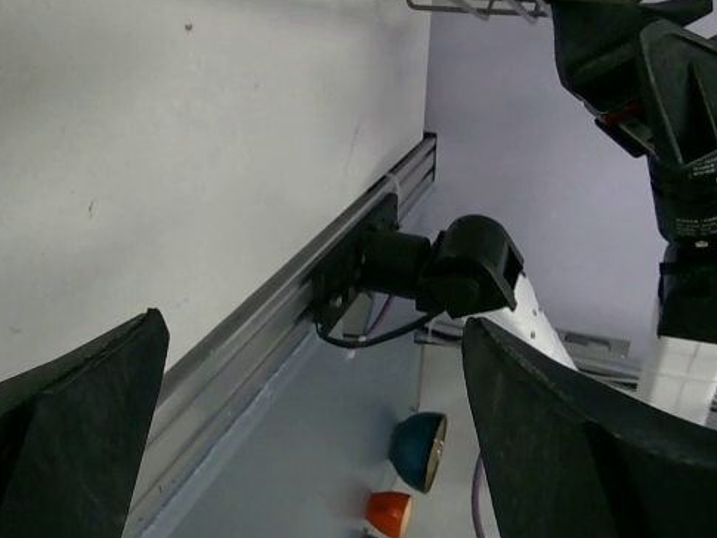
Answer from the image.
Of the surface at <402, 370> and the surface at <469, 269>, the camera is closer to the surface at <469, 269>.
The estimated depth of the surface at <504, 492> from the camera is 11.7 cm.
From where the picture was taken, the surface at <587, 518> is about 7.9 cm away.
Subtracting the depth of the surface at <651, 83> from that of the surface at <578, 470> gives -20.5 cm.
